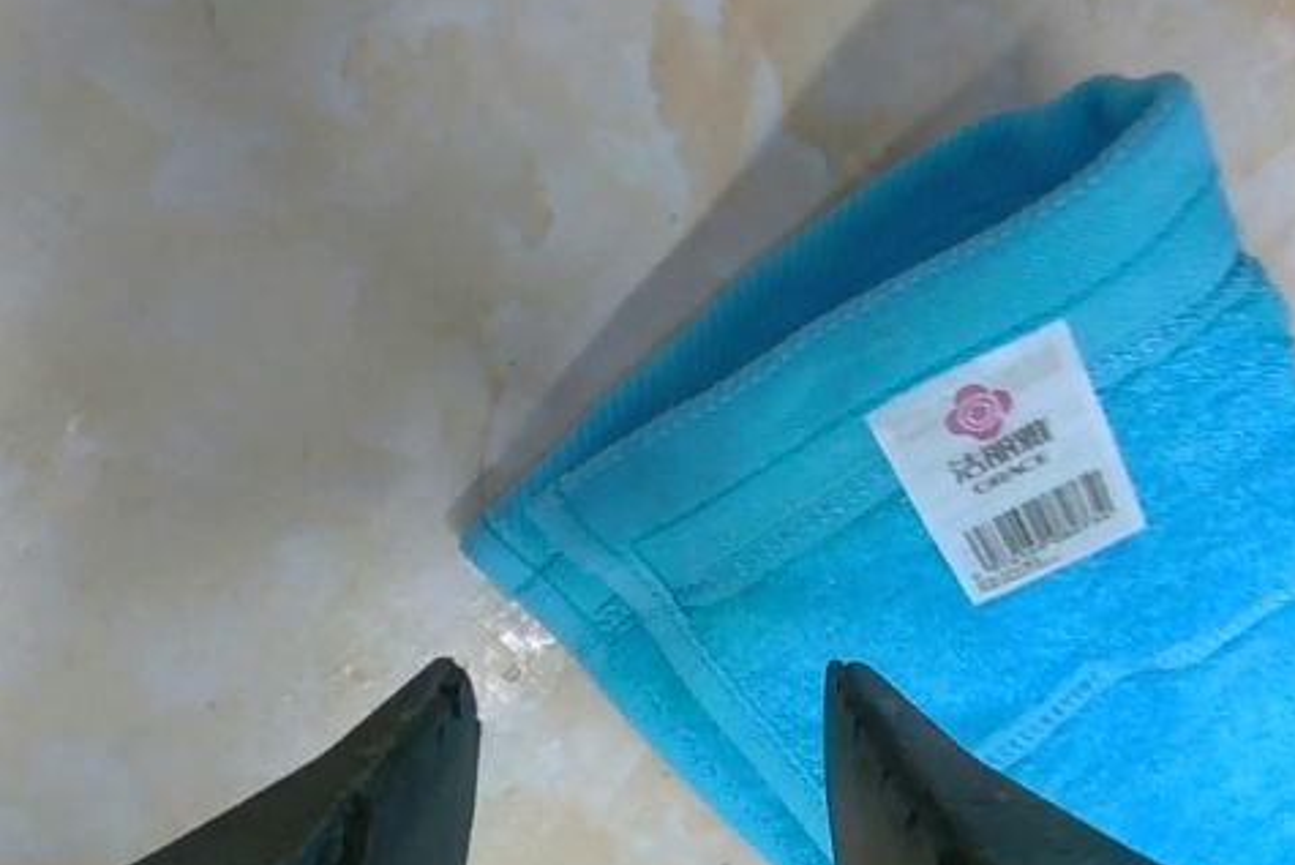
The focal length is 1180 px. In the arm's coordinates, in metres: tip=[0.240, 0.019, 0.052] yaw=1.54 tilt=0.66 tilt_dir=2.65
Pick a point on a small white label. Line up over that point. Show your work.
Small white label: at (993, 432)
Going straight down, the gripper lands at: (573, 605)
Gap right in the picture ~ 0.057 m
Gap up in the picture ~ 0.028 m
Picture right, in the arm's axes = (cos(yaw), sin(yaw)) = (cos(1.54), sin(1.54)) = (0.031, 1.000)
Picture up, in the arm's axes = (-sin(yaw), cos(yaw)) = (-1.000, 0.031)
Move = gap right * picture right + gap up * picture up = 0.057 * (0.031, 1.000) + 0.028 * (-1.000, 0.031) = (-0.026, 0.058) m
New position = tip + move = (0.240, 0.019) + (-0.026, 0.058) = (0.214, 0.077) m
Distance to move = sqrt((-0.026)**2 + 0.058**2) = 0.064 m
Lined up already (within 0.02 m)? 0.064 >= 0.02, so no
